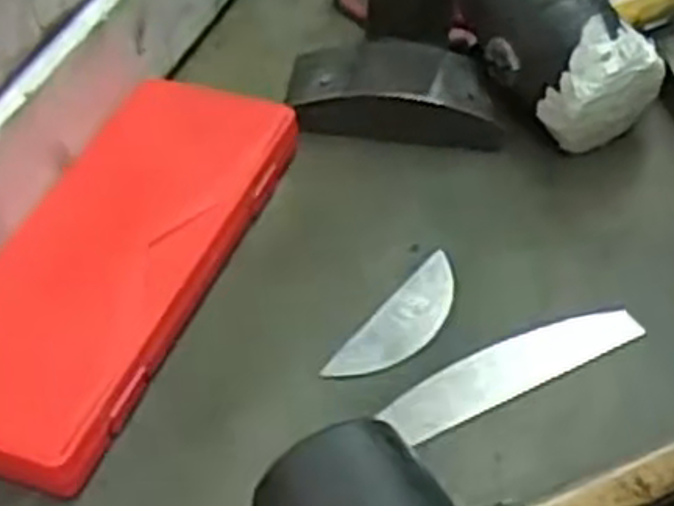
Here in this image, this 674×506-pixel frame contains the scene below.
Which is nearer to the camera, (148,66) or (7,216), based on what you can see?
(7,216)

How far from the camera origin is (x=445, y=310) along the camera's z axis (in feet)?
1.82

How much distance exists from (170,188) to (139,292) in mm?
64

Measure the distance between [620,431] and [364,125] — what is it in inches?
9.01

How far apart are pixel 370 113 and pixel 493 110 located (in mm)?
69

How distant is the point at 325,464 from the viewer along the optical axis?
40.3 centimetres

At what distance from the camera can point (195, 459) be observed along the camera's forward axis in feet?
1.58

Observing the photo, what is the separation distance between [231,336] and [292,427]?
0.05 metres

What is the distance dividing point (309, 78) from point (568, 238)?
0.17m

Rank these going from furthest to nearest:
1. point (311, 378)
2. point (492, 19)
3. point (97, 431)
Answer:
point (492, 19), point (311, 378), point (97, 431)

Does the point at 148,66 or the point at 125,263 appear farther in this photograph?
the point at 148,66

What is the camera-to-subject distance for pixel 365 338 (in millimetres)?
535

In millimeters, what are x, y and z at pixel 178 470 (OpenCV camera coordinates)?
(-69, 94, 477)

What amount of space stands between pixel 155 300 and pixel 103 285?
1.05 inches

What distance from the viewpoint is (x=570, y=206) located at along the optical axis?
603mm

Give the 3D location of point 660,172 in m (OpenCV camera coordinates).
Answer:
(0.179, -0.045, 0.610)

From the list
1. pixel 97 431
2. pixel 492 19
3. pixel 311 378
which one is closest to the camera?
pixel 97 431

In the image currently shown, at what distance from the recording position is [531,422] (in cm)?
50.0

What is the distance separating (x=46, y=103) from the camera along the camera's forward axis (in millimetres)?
543

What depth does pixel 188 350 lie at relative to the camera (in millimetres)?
511

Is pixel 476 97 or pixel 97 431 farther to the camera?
pixel 476 97

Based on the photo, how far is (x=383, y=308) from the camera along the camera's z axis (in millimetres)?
548

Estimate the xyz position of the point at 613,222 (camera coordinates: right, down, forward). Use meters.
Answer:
(0.148, -0.016, 0.589)
